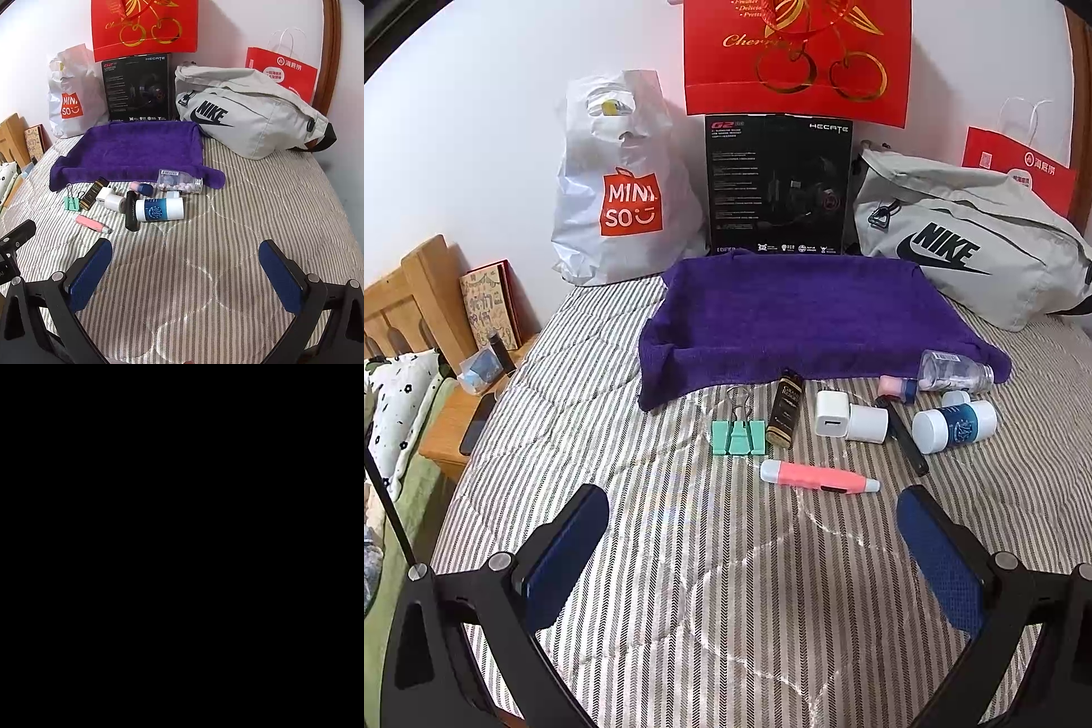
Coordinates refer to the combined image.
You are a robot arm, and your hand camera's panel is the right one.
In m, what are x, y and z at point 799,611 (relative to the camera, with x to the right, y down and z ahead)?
(0.041, 0.150, 0.166)

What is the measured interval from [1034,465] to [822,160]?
460 millimetres

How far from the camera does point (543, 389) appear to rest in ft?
1.109

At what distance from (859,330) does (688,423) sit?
0.216 meters

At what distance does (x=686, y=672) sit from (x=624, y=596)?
65 mm

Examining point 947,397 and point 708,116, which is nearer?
point 947,397

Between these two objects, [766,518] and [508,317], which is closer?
[766,518]

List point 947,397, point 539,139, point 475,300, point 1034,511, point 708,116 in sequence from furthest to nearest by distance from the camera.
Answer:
point 475,300
point 539,139
point 708,116
point 947,397
point 1034,511

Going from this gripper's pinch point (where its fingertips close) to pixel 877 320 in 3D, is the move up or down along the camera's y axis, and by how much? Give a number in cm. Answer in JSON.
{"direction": "up", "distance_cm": 9.9}

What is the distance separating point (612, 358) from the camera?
0.369 m

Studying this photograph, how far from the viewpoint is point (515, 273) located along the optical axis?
2.181 ft

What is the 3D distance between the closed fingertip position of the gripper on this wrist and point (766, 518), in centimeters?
11.0

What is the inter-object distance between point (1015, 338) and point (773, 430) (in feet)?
1.260

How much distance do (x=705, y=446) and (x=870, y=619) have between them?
18.0 centimetres

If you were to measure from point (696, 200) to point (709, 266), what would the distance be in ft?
0.389

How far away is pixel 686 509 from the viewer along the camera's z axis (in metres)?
0.227

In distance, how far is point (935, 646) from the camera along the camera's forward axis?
0.420ft

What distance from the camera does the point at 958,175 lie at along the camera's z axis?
1.144ft

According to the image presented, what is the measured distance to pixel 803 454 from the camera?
257 millimetres

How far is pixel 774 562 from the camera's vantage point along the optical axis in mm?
194

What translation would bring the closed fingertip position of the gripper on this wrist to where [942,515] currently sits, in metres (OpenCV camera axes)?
(0.050, -0.002, -0.051)

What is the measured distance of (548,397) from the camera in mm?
329

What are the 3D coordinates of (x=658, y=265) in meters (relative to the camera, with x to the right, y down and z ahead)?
(-0.104, -0.146, 0.491)

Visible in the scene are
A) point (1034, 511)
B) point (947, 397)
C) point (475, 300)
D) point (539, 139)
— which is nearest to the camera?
point (1034, 511)

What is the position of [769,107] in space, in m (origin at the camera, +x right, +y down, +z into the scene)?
(0.048, -0.354, 0.373)

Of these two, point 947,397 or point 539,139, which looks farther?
point 539,139

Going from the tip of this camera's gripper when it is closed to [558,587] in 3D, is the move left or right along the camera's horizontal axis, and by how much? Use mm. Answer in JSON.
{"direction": "left", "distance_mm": 55}
